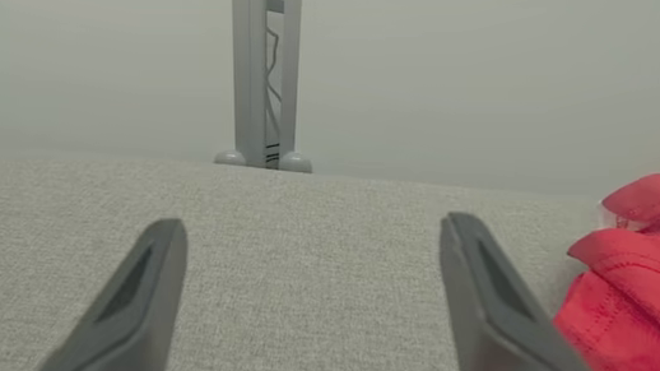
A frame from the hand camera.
camera to the point at (x=241, y=38) distance pls
I need it in m. Number only.
0.648
What's the distance from my viewpoint to the point at (x=152, y=114) in m? Number only.
0.697
Please tell me the depth of the point at (x=331, y=232) as seen from the camera. I need it in m. Number only.
0.349
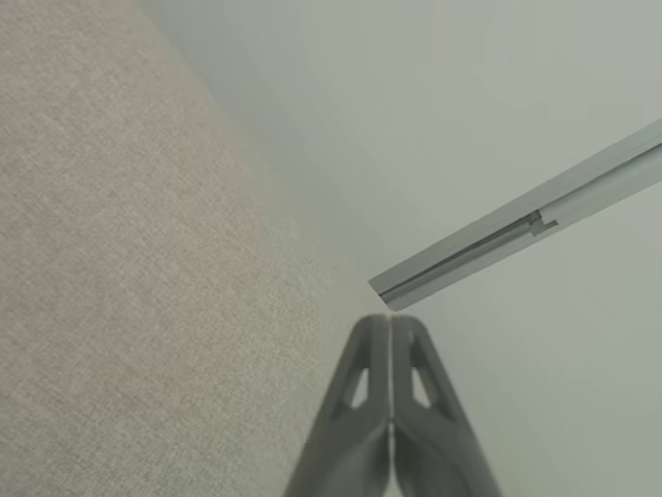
camera to the point at (x=34, y=488) distance pls
I need it in m. Number only.
0.176
What's the distance from my viewpoint to the point at (x=455, y=74) in m? Number only.
0.604
Please tell me the depth of the point at (x=114, y=7) as seen from the camera. I need it in m. Number only.
0.345
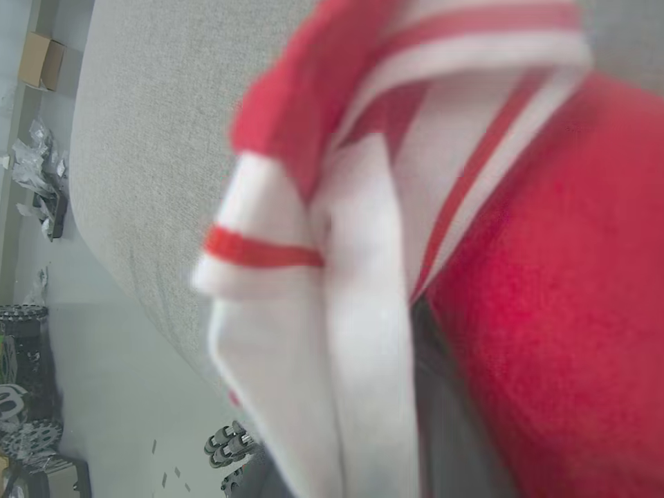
camera to the point at (x=207, y=158) distance pls
I need it in m. Number only.
0.204
What's the distance from my viewpoint to the point at (x=157, y=275) in m? Number only.
0.244
Please tell me the depth of the point at (x=189, y=344) as seen from the camera. I need it in m. Number only.
0.221
